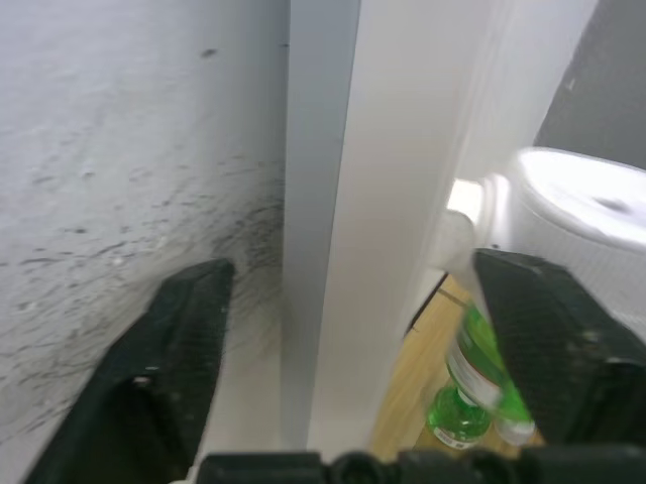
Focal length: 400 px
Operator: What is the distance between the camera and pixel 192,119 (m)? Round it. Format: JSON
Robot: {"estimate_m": 0.08}
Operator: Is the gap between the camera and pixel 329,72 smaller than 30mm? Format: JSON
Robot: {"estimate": false}
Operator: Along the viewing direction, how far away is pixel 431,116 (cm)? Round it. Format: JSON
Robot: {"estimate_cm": 7}
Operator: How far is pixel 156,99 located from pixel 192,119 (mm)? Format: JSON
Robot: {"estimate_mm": 9}
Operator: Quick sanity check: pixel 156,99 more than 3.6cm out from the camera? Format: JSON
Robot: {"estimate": true}
